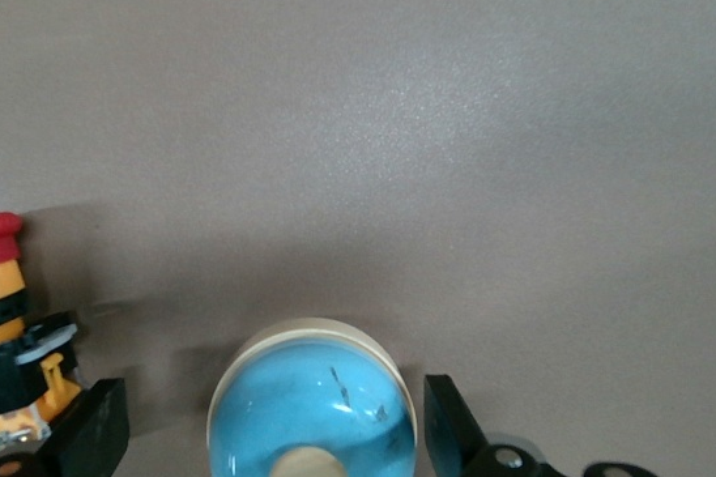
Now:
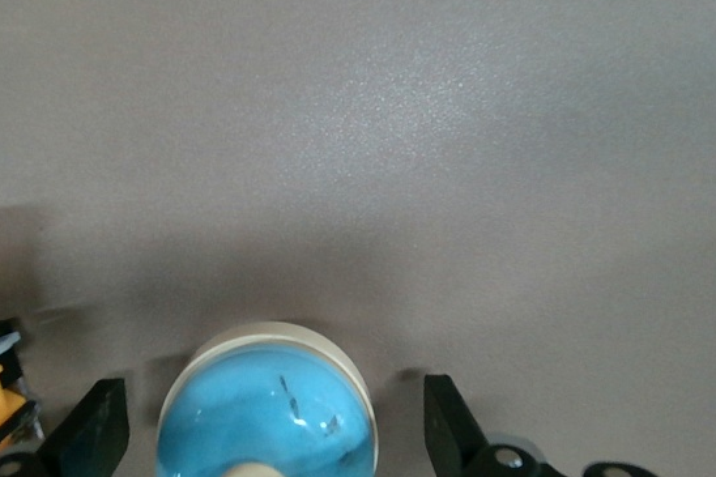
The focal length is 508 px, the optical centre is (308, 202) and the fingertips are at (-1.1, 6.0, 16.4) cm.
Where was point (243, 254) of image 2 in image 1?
[288, 253]
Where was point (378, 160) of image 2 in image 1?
[417, 165]
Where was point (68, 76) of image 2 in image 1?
[125, 82]
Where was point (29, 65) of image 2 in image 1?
[89, 72]
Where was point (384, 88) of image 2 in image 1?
[424, 98]
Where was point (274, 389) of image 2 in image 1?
[324, 379]
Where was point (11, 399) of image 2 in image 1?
[68, 387]
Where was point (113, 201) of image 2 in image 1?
[165, 201]
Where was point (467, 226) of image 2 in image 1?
[500, 229]
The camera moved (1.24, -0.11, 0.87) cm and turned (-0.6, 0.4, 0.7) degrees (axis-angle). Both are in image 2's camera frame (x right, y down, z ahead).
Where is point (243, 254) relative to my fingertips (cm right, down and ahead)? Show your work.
In image 1: (288, 253)
Lens distortion: small
Without the rotation = (288, 253) rotated by (0.6, -0.4, -0.7) degrees = (285, 248)
Disparity in x = 285 - 243 = 42 px
Pixels from centre = 285 - 308 = -23 px
Depth = (focal length · move right - pixels from centre · move ahead) / disparity = (508 · 1.24 - (-23) · 0.87) / 42 = (629.92 - (-20.01)) / 42 = 649.93 / 42 = 15.5 cm
Right of the camera = (x - centre x) · depth / focal length = (243 - 308) · 15.5 / 508 = -2.0 cm
Down from the camera = (y - centre y) · depth / focal length = (254 - 202) · 15.5 / 508 = 1.6 cm
From the fingertips = (right, down, depth) - fingertips = (-2.0, 1.6, 15.5) - (-1.1, 6.0, 16.4) = (-0.9, -4.4, -0.9) cm
If I closed now, would that point be between the fingertips? no
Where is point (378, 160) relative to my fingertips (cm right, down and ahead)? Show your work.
In image 1: (417, 165)
Lens distortion: small
Without the rotation = (417, 165) rotated by (0.6, -0.4, -0.7) degrees = (413, 158)
Disparity in x = 413 - 378 = 35 px
Pixels from centre = 413 - 308 = 105 px
Depth = (focal length · move right - pixels from centre · move ahead) / disparity = (508 · 1.24 - 105 · 0.87) / 35 = (629.92 - 91.35) / 35 = 538.57 / 35 = 15.4 cm
Right of the camera = (x - centre x) · depth / focal length = (378 - 308) · 15.4 / 508 = 2.1 cm
Down from the camera = (y - centre y) · depth / focal length = (160 - 202) · 15.4 / 508 = -1.3 cm
From the fingertips = (right, down, depth) - fingertips = (2.1, -1.3, 15.4) - (-1.1, 6.0, 16.4) = (3.2, -7.3, -1.0) cm
If I closed now, would that point be between the fingertips? no
